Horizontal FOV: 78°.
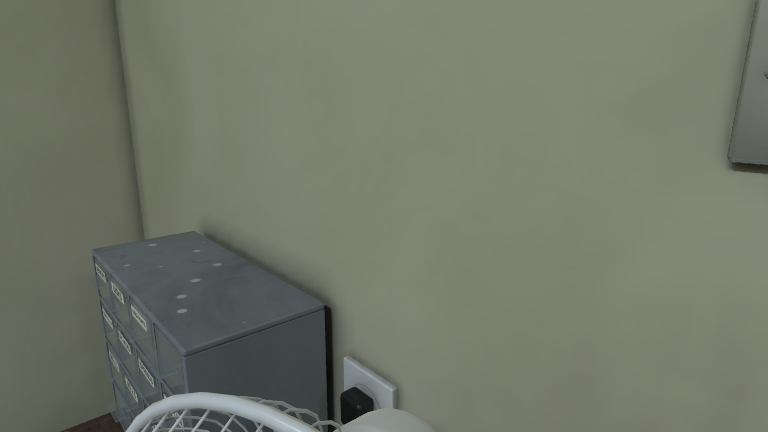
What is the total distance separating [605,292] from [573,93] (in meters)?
0.13

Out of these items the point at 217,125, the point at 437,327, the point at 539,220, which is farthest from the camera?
the point at 217,125

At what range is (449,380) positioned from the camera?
16.86 inches

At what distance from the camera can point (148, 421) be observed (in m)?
0.25

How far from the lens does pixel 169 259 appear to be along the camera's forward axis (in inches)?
26.98

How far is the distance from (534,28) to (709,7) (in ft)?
0.33

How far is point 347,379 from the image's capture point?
54.1 cm

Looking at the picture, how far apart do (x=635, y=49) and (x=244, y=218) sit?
0.56 metres

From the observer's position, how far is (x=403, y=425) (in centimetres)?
32.6

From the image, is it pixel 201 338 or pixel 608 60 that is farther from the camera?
pixel 201 338

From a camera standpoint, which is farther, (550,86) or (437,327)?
(437,327)

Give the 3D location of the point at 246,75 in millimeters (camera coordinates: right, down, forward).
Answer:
(-181, -185, 624)

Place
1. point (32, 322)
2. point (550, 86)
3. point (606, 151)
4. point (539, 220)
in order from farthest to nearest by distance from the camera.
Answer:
point (32, 322), point (539, 220), point (550, 86), point (606, 151)

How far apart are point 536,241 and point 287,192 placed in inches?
13.63

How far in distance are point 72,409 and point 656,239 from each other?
1.29 m

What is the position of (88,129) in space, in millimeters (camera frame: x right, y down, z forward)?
(-640, -187, 1024)

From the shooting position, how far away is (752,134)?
0.23 meters

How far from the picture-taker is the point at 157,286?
1.931 ft

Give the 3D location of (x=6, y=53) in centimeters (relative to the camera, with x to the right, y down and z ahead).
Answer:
(-72.7, -31.3, 91.1)

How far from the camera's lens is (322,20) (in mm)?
483

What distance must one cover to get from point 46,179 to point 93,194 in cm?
9.1

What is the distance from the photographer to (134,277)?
0.62 metres
